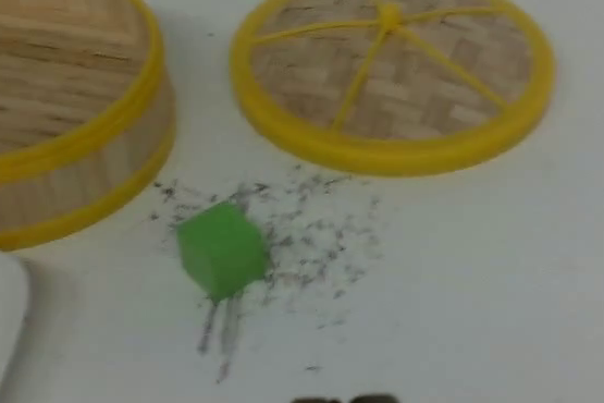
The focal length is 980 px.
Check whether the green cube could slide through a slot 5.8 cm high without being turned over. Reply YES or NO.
YES
